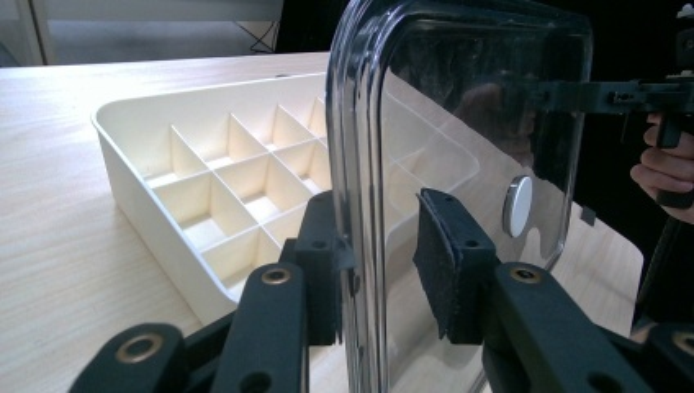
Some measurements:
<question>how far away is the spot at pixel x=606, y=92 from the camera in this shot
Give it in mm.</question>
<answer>274 mm, roughly.</answer>
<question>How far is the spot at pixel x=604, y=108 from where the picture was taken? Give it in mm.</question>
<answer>I'd estimate 280 mm.</answer>
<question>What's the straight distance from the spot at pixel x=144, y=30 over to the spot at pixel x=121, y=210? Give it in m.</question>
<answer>approx 1.873 m</answer>
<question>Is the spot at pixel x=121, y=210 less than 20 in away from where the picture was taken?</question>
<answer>Yep.</answer>
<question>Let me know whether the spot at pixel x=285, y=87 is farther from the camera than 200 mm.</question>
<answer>Yep.</answer>
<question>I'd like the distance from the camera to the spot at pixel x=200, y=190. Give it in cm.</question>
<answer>Close to 27.4 cm.</answer>
